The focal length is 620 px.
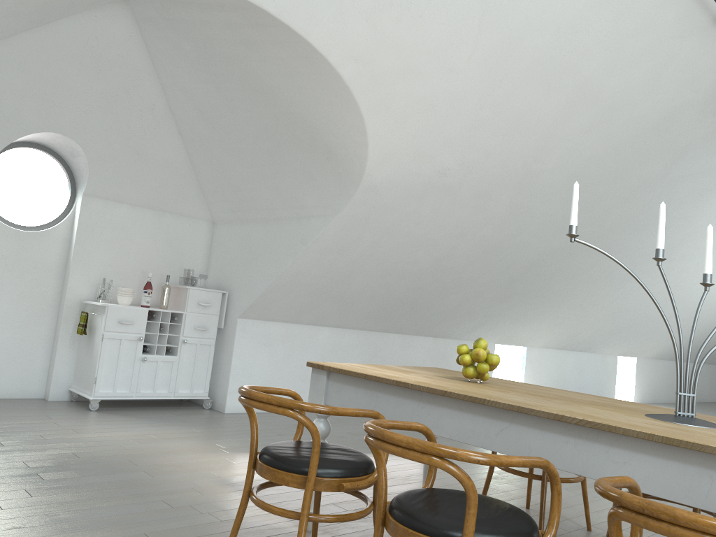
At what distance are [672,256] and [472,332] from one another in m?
2.92

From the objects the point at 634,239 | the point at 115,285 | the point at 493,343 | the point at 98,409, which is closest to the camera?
the point at 98,409

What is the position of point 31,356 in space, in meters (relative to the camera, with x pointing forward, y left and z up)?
(5.53, 2.91, -0.95)

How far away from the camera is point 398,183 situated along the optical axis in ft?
16.6

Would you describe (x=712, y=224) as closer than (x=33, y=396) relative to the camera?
No

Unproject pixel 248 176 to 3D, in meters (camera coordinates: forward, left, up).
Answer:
(5.62, 0.99, 0.67)

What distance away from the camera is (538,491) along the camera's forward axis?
4.26m

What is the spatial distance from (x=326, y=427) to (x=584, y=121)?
358 centimetres

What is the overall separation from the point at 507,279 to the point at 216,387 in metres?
3.53

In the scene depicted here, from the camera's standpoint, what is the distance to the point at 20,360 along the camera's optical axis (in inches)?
215

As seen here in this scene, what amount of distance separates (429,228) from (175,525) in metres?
3.63

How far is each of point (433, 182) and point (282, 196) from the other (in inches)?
53.4

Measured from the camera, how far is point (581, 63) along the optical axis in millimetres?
4601

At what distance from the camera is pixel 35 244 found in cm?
555

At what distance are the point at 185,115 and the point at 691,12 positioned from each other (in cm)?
404

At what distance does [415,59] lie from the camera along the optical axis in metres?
4.03

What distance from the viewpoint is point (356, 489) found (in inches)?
89.5

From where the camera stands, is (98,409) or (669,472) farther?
(98,409)

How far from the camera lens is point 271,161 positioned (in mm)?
5283

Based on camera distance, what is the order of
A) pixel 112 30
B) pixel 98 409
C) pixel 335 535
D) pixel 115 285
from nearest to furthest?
pixel 335 535
pixel 112 30
pixel 98 409
pixel 115 285

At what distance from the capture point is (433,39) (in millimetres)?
3950

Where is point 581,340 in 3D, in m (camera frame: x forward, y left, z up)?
(10.17, -3.67, -1.48)
